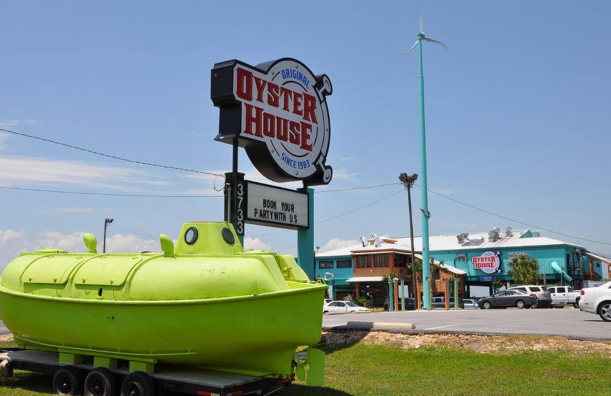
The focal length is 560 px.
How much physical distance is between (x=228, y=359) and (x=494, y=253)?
174 feet

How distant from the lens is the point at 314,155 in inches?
716

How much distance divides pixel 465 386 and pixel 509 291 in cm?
2752

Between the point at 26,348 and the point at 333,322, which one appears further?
the point at 333,322

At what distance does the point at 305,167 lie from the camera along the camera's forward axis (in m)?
17.7

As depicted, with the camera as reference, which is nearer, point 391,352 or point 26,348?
point 26,348

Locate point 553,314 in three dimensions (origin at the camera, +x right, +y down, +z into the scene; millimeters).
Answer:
(10610, 4990, 23959)

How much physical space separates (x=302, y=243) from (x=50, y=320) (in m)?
9.00

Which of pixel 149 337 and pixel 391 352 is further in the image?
pixel 391 352

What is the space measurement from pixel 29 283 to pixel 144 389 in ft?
10.5

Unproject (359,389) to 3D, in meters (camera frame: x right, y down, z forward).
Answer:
(1.01, 3.58, 10.47)

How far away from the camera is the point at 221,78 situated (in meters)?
15.4

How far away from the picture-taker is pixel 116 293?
8.97m

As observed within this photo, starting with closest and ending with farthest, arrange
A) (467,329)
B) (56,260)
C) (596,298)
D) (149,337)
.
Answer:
(149,337), (56,260), (467,329), (596,298)

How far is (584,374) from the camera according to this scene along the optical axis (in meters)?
11.2

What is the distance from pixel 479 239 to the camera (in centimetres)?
6093

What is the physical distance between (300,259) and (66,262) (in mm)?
8429

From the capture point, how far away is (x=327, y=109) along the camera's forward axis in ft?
62.0

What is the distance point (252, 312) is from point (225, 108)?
330 inches

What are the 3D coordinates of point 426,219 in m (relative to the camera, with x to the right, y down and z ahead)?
(8.28, 1.47, 38.41)

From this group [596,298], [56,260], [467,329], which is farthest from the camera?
[596,298]

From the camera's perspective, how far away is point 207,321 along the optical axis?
855 cm

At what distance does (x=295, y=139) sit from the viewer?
17.4 m
